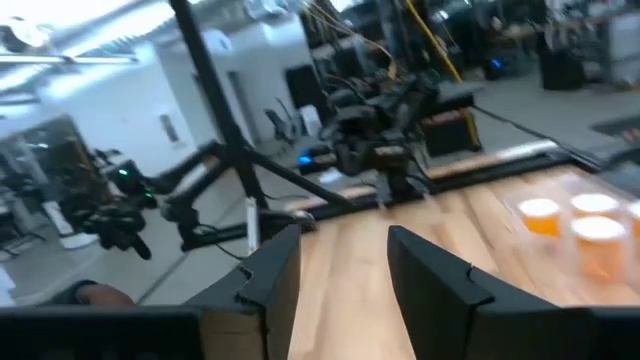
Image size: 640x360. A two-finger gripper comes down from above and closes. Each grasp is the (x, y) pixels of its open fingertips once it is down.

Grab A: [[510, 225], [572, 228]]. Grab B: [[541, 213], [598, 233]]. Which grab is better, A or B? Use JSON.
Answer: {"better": "A", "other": "slips"}

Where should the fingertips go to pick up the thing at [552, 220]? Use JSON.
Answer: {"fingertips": [[514, 225], [568, 224]]}

